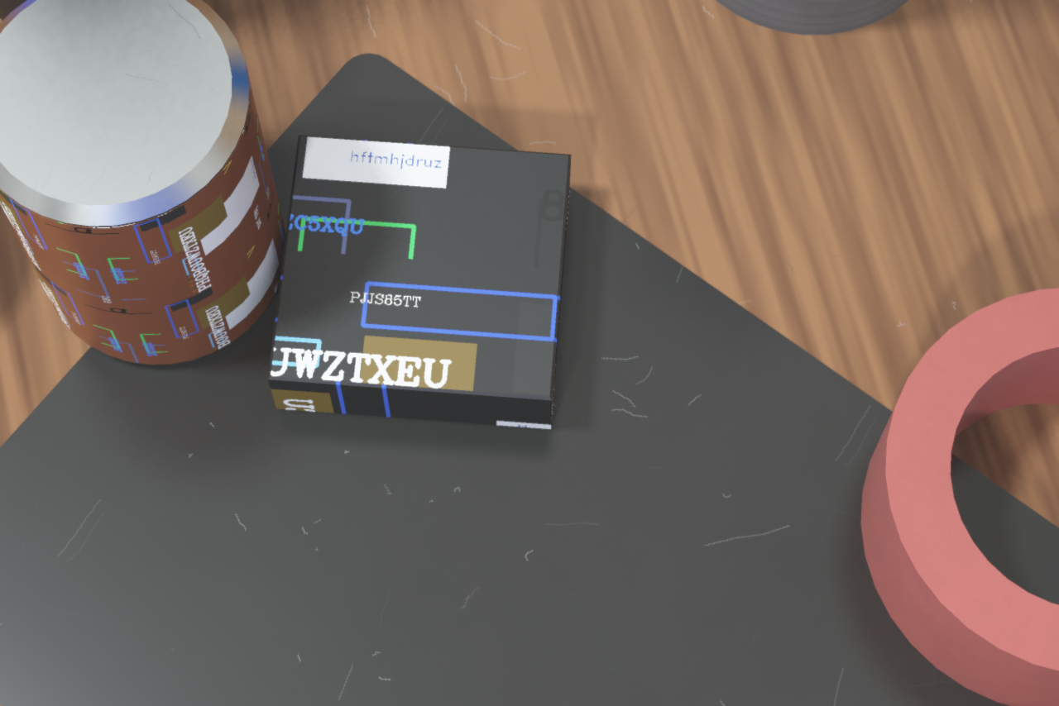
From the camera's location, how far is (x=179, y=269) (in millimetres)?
620

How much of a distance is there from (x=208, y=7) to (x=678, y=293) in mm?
173

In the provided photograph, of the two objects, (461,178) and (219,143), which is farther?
(461,178)

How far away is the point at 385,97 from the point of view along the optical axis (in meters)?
0.716

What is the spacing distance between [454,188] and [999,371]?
167mm

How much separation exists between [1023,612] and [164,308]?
0.819 feet

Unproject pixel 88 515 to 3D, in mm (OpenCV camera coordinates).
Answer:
(-129, 47, 667)

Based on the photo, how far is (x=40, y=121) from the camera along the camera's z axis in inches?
23.25

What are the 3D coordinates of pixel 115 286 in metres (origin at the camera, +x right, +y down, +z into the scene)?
(-0.113, -0.018, 0.622)

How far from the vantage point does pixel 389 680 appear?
650mm

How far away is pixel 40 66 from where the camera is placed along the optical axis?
59.6 centimetres

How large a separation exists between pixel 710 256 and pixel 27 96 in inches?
8.51

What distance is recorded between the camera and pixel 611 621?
0.657 m

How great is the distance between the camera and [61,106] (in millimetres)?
592

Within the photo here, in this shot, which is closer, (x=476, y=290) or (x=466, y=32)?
(x=476, y=290)

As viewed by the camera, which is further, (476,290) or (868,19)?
(868,19)

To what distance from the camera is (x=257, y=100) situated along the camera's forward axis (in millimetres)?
716
